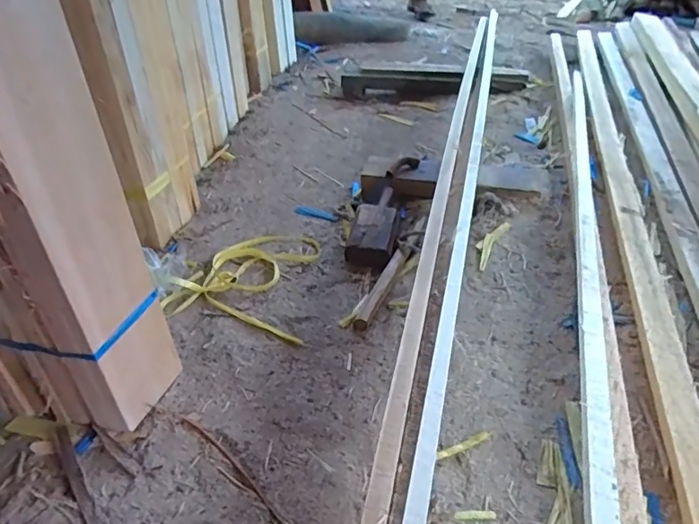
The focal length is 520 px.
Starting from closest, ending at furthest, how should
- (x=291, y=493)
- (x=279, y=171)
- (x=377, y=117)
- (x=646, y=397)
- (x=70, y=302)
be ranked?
1. (x=70, y=302)
2. (x=291, y=493)
3. (x=646, y=397)
4. (x=279, y=171)
5. (x=377, y=117)

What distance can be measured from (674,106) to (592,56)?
24.69 inches

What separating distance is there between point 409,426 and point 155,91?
1.052m

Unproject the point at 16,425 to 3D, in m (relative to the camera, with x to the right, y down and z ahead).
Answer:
(-0.661, 0.325, 1.033)

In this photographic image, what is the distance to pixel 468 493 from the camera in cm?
88.6

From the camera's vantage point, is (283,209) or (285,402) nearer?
(285,402)

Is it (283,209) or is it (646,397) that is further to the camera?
(283,209)

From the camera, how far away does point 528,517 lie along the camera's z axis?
85.3 centimetres

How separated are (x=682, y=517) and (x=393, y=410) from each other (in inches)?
19.53

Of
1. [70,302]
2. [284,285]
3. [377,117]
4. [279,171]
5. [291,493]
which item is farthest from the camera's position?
[377,117]

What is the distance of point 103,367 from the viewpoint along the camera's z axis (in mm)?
882

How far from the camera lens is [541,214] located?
1475 mm

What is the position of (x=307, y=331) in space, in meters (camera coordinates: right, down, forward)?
(-0.097, 0.159, 1.192)

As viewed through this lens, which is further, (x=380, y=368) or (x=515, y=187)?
(x=515, y=187)

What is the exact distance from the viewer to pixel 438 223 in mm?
1151

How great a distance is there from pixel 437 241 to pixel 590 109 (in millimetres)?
1097

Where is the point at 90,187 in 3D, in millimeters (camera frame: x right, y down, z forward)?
(-386, -112, 774)

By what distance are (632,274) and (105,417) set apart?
3.874 feet

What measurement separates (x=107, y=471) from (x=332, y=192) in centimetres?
102.1

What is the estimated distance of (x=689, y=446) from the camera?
870 mm

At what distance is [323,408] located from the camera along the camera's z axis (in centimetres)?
102.7

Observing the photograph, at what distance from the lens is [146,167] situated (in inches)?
53.88

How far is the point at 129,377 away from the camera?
95.0 cm
